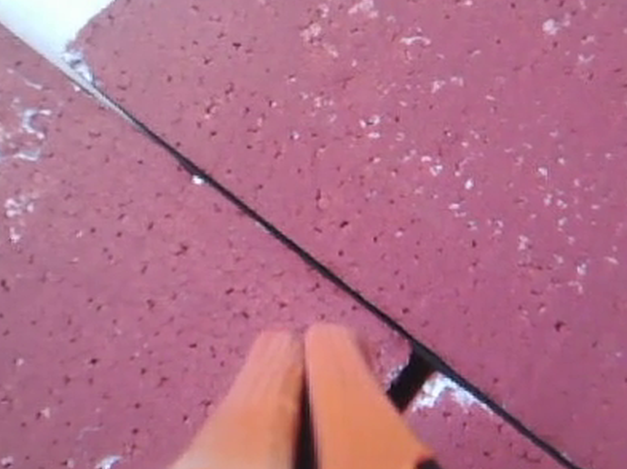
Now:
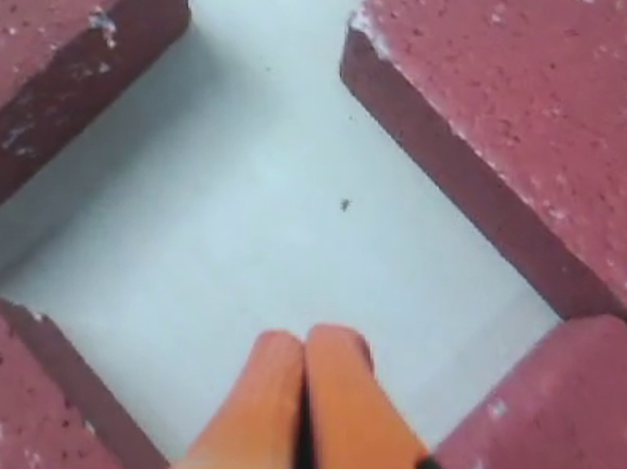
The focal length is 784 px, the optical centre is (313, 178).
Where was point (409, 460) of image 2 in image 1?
on the gripper
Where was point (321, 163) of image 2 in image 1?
out of view
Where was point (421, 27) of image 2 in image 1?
out of view
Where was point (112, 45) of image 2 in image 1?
out of view
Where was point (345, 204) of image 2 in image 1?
out of view
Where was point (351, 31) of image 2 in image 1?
out of view
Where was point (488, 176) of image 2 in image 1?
out of view
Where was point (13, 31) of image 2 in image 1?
out of view
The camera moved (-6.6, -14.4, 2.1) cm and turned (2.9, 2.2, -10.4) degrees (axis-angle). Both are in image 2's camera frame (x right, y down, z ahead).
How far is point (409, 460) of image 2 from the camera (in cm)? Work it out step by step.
Match in image 1: it moves with the camera, so can't triangulate
Depth ≈ 8.1 cm
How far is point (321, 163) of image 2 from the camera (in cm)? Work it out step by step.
Match in image 1: out of view, so can't triangulate
Depth ≈ 26.3 cm
